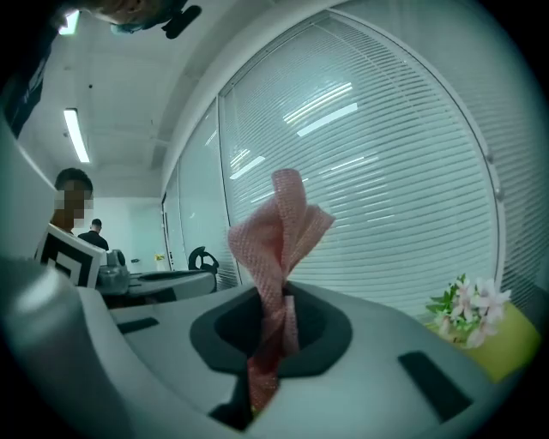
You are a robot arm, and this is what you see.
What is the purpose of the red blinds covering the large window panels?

The blinds are not red; they appear pale grey or white.

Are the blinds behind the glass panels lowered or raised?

Lowered

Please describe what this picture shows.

A wide-angle view of an indoor room shows a twisted pink cloth standing upright in a dark opening on a pale surface, with flowers to the right, glass panels with blinds behind, and people to the left.

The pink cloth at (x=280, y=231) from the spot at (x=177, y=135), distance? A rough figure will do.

2.53 metres

